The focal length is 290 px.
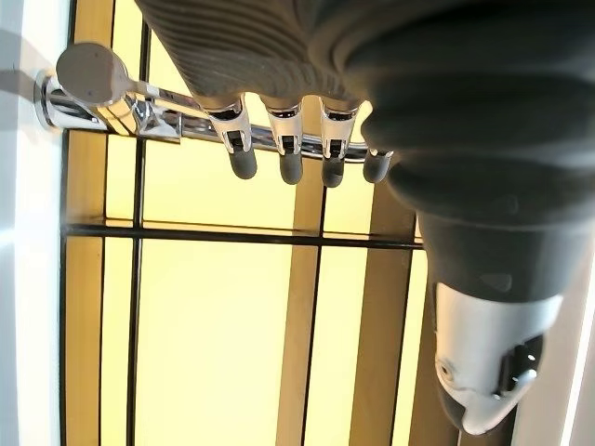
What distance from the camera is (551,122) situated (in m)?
0.041

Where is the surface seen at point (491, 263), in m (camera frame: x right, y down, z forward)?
(0.033, 0.004, 0.052)

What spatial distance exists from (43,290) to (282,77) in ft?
0.963

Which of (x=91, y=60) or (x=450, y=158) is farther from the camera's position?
(x=91, y=60)

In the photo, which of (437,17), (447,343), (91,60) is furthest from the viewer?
(91,60)

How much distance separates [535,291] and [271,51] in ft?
0.241

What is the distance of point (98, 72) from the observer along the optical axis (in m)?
0.175

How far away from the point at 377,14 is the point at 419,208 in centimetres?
3.3

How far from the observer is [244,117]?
12.4 cm

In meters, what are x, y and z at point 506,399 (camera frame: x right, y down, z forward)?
(0.043, 0.034, 0.061)

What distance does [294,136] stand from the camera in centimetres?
14.8

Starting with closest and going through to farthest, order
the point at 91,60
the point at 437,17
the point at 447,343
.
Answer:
1. the point at 437,17
2. the point at 447,343
3. the point at 91,60

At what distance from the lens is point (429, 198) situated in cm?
5.3

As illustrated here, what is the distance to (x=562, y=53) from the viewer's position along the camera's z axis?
0.038m

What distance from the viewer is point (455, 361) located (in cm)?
6.3

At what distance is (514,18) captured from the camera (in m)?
0.038

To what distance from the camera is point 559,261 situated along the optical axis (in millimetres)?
49

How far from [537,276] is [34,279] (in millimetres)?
324

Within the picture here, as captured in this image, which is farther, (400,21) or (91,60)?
(91,60)

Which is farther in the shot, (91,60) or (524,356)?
(91,60)

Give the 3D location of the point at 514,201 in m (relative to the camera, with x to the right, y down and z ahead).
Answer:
(0.033, -0.006, 0.046)
